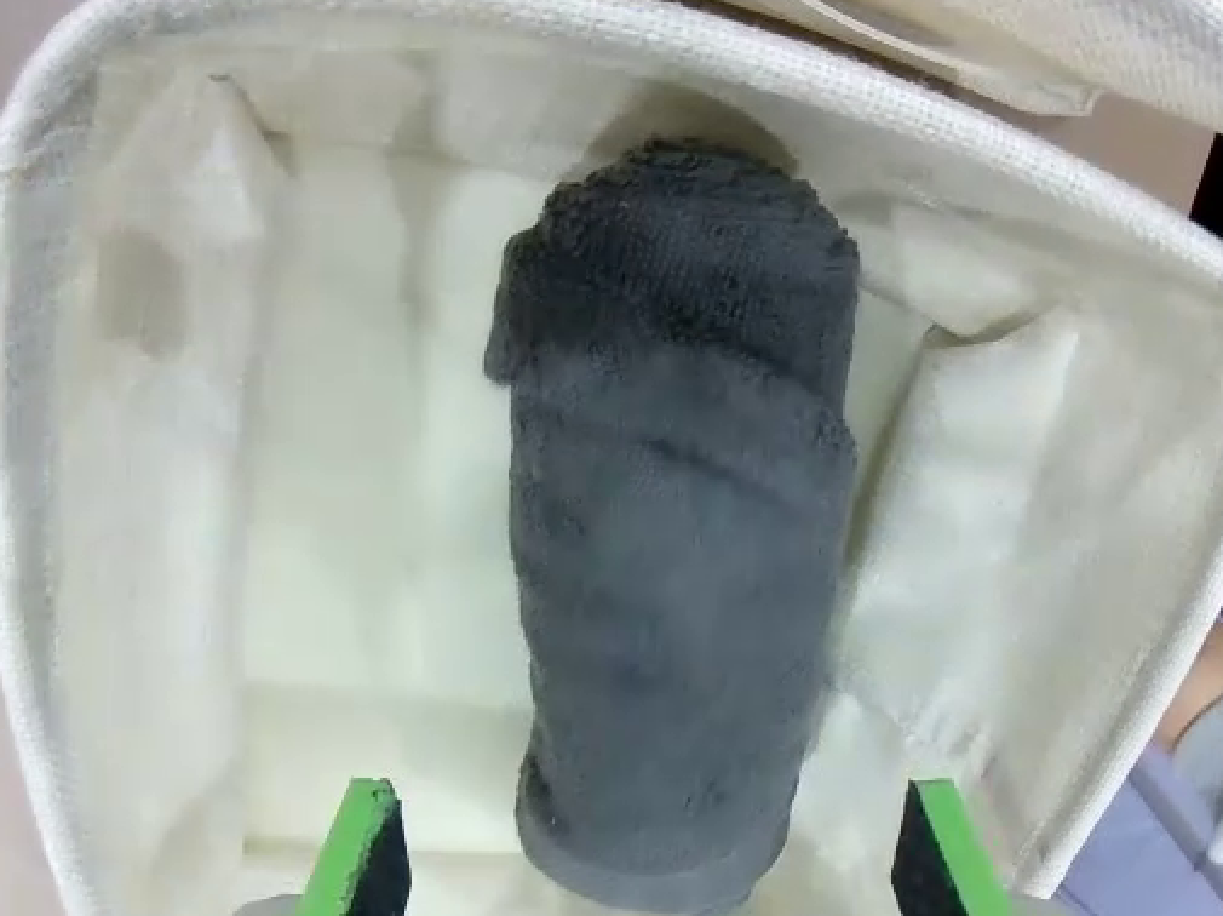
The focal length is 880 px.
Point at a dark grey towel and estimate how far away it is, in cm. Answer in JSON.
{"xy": [676, 301], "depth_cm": 15.5}
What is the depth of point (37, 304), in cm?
9.2
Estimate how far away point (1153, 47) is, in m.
0.094
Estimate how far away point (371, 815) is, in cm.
12.4
